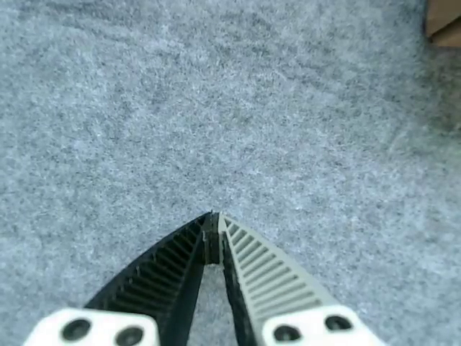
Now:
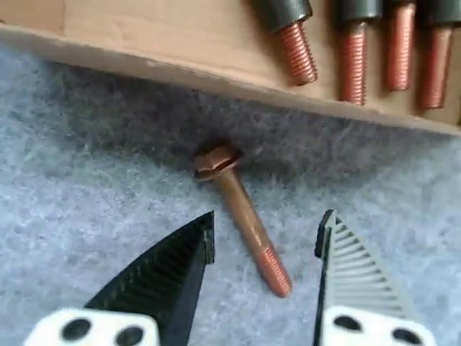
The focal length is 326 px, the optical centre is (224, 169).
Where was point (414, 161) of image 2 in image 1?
out of view
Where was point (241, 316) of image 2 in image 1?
out of view
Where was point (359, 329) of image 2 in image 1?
on the gripper
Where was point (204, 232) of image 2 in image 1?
on the gripper
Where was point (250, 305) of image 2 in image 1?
out of view
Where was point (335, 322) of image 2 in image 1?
on the gripper
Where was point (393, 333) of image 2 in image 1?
on the gripper
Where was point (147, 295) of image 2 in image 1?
on the gripper
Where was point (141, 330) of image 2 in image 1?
on the gripper
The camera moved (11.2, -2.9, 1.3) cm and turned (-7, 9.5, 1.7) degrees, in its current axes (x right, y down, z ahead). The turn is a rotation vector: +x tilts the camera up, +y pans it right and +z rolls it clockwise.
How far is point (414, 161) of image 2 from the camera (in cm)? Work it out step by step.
Same point in image 1: out of view, so can't triangulate
Depth ~ 13.5 cm
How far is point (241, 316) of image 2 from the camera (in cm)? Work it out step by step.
Same point in image 1: out of view, so can't triangulate
Depth ~ 13.9 cm
